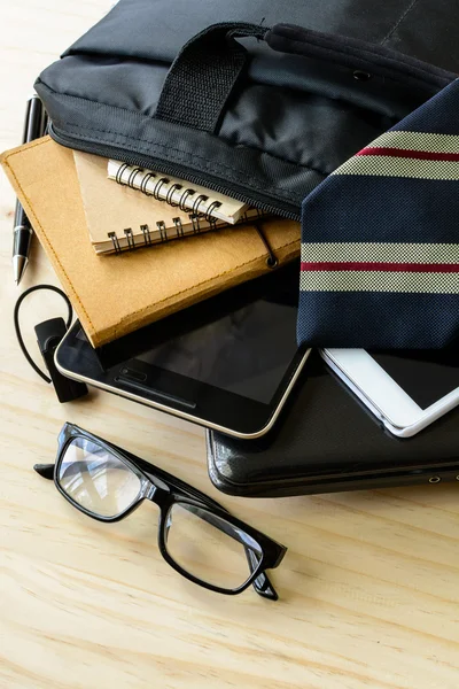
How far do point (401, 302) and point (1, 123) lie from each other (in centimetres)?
50

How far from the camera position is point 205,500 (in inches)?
22.7

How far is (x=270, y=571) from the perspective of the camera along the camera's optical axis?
1.83 ft

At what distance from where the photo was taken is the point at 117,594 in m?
0.56

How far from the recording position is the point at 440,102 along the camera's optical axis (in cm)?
55

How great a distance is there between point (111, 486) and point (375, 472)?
0.70ft

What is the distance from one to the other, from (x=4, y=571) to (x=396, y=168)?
0.43m

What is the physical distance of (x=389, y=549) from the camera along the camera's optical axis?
0.56 m

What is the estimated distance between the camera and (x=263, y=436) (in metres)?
0.55

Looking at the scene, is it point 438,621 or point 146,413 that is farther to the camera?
point 146,413

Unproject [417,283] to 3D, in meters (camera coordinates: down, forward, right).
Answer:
(-0.05, 0.54, 0.14)

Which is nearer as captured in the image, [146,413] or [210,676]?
[210,676]

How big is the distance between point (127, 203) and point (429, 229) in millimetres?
238

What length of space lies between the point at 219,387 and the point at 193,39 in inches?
10.7

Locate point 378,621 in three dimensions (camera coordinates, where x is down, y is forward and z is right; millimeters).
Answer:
(200, 535, 107)

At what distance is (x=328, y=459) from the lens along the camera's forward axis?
54 centimetres

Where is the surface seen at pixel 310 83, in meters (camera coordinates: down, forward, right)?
(-0.20, 0.58, 0.06)

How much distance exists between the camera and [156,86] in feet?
1.99

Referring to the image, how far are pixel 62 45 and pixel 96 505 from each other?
55cm

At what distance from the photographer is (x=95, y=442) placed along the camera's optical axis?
59 cm
